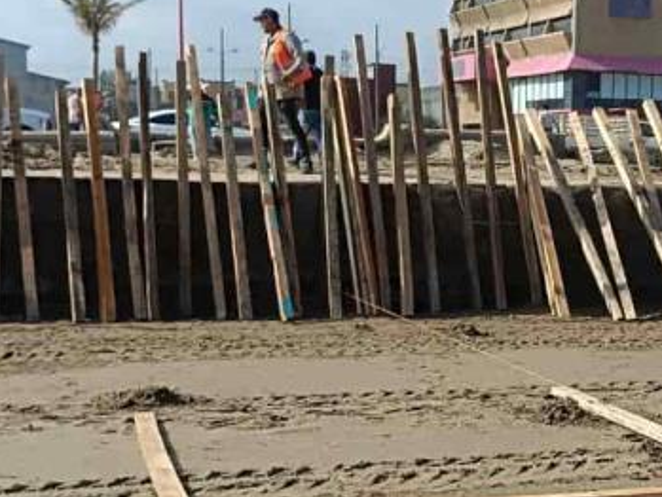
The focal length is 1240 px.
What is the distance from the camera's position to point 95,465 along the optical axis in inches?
229

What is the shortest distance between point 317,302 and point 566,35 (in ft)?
170

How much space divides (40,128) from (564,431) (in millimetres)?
19648

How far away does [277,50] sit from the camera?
11.8m

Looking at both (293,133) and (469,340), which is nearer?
(469,340)

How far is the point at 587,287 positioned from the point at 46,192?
482cm

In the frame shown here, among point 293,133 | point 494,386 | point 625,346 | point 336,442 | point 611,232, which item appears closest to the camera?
point 336,442

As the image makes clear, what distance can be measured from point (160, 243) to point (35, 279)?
3.48ft

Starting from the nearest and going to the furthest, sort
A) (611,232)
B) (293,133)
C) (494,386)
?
(494,386), (611,232), (293,133)

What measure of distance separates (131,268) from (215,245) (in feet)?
2.22

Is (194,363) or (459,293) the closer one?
(194,363)

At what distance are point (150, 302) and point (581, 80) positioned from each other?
50.4 metres

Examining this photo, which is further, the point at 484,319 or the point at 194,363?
the point at 484,319

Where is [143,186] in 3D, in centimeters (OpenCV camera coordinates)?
(-150, -49, 1031)

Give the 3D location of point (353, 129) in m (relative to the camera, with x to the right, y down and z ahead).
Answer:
(0.21, -1.04, 11.04)

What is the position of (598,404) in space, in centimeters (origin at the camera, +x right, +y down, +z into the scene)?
(154, 90, 698)

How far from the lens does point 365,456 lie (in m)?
6.04

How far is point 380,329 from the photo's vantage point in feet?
31.9

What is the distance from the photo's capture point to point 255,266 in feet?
35.3

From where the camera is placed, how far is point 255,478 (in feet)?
18.4

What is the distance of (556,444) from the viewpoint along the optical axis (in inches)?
247

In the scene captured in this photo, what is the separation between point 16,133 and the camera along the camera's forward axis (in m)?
10.1

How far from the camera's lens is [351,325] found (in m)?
9.89
